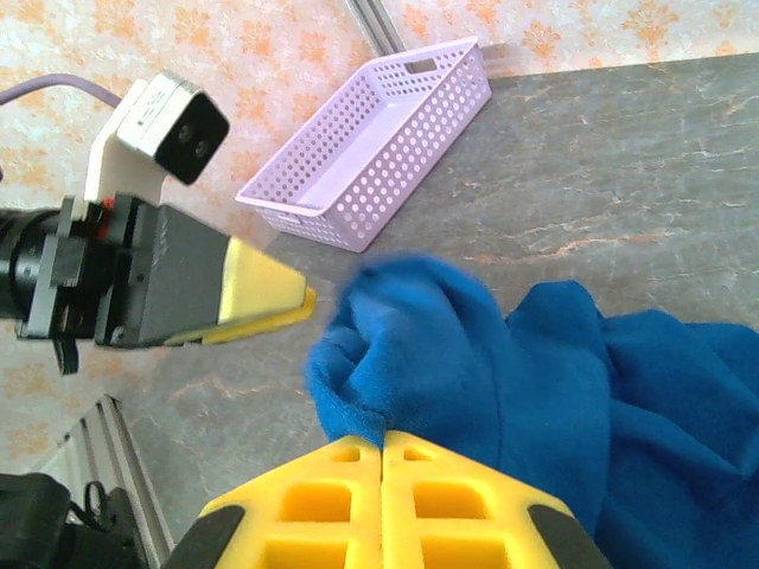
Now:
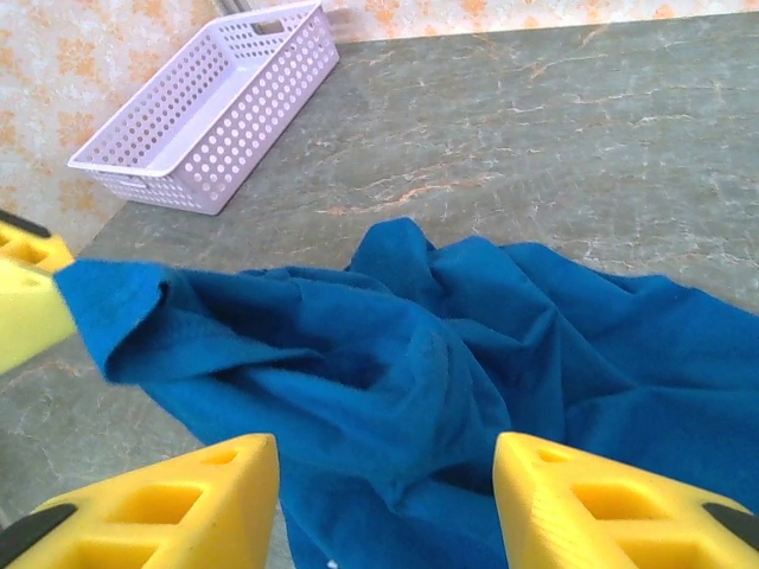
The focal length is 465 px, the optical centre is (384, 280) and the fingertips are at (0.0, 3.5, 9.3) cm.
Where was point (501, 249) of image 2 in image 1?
[690, 328]
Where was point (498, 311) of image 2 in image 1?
[693, 411]
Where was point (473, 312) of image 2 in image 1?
[656, 405]
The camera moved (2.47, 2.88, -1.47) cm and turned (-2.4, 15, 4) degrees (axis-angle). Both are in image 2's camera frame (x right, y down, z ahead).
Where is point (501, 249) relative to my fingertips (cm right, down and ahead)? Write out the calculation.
Match in image 1: (690, 328)
Lens distortion: small
Without the rotation = (690, 328) rotated by (2.4, -15, -4) degrees = (539, 289)
Parallax in y = 289 - 249 = 40 px
Pixels from centre = 289 - 280 = 9 px
Depth = (focal length × move down - pixels from centre × move ahead) / parallax = (465 × 2.88 - 9 × (-1.47)) / 40 = (1339.2 - (-13.23)) / 40 = 1352.43 / 40 = 33.8 cm
Right of the camera = (x - centre x) × depth / focal length = (501 - 384) × 33.8 / 465 = 8.5 cm
Down from the camera = (y - centre y) × depth / focal length = (249 - 280) × 33.8 / 465 = -2.3 cm
Offset = (right, down, depth) - fingertips = (8.5, -2.3, 33.8) - (0.0, 3.5, 9.3) = (8.5, -5.8, 24.5) cm
Is that point where the fingertips would close? no
